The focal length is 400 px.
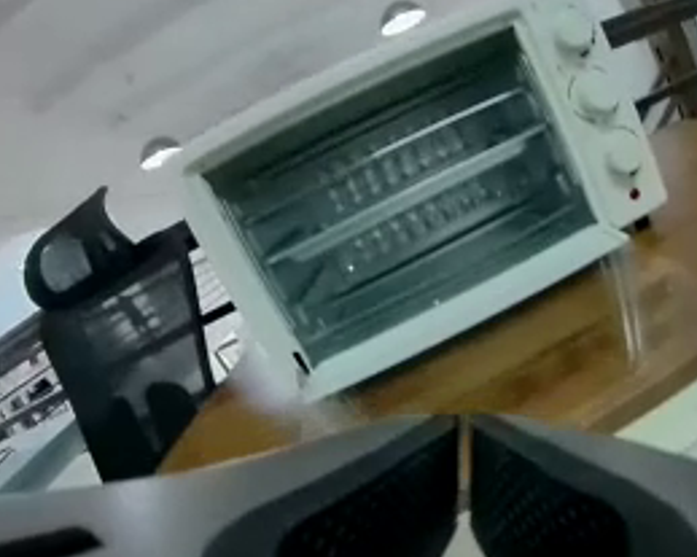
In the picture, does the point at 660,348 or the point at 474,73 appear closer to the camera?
the point at 660,348

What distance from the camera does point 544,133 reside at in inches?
13.34

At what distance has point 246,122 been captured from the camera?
0.336 m

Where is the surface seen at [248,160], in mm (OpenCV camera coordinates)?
(-96, -108, 380)

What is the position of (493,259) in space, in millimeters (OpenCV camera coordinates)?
(151, -18, 408)

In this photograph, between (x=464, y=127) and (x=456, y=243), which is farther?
(x=456, y=243)

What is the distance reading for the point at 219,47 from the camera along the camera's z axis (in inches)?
191.39

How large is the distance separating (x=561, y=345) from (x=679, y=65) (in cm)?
288.3

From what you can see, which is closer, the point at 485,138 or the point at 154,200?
the point at 485,138

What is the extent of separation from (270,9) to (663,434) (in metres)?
5.580

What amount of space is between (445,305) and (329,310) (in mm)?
134

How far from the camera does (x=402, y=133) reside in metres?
0.384

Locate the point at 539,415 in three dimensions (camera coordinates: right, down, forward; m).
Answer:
(0.111, 0.087, 0.227)

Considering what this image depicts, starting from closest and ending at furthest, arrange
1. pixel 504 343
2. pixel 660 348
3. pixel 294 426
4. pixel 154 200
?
pixel 660 348
pixel 504 343
pixel 294 426
pixel 154 200

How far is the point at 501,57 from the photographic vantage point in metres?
0.342

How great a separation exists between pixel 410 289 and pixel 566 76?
0.269m

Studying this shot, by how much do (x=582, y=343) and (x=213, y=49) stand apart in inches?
228.85

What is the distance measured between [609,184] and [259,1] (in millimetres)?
5169

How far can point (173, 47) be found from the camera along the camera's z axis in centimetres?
445.8

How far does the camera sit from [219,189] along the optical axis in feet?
1.266

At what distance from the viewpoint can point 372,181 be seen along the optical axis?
15.16 inches

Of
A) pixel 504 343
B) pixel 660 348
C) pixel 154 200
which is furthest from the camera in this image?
pixel 154 200

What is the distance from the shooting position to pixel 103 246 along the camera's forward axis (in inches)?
32.36
